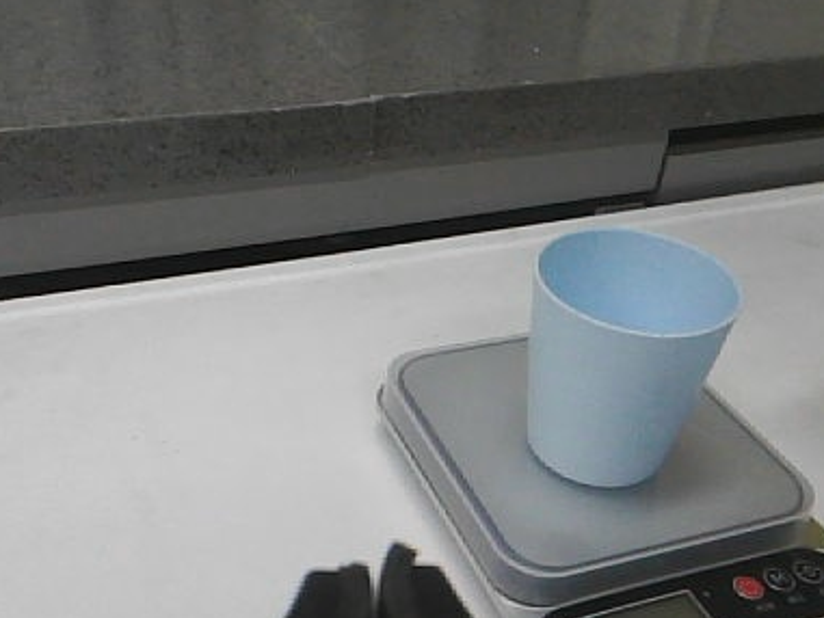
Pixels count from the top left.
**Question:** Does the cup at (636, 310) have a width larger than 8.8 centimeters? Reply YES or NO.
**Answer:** NO

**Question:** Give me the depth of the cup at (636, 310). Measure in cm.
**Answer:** 42.9 centimeters

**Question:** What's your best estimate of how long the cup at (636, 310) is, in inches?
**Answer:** 4.0 inches

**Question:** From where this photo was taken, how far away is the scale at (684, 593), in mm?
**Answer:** 401 millimeters

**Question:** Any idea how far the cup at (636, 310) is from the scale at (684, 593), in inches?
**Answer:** 4.5 inches

